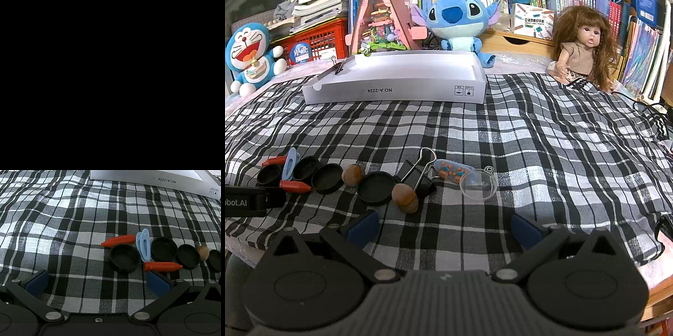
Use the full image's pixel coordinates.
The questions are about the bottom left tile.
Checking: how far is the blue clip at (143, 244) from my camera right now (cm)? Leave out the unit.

16.5

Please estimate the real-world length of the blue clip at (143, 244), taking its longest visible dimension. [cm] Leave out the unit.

3.5

